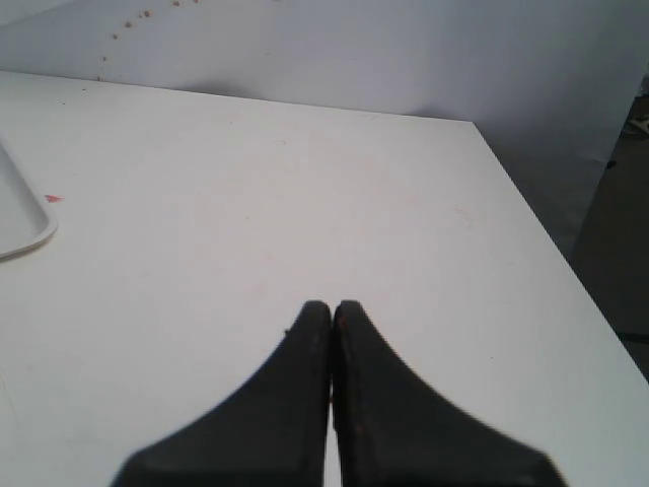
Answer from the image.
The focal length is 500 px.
Estimate how far from the lens the tray at (19, 223) is. I need it in centimeters. Just the number. 40.8
The surface at (385, 288) or the surface at (236, 130), farther from camera? surface at (236, 130)
What's the z-distance of the surface at (470, 132) from the camera (centimeters)? Just the number. 70.6
Determine the distance from the surface at (350, 59) to the tray at (19, 223). I need it in centimeters. Just the number. 45.0
Pick the farther one: the surface at (265, 103) or the surface at (502, 352). surface at (265, 103)
please estimate depth for the surface at (350, 59)
I need it in centimeters. Just the number. 68.0
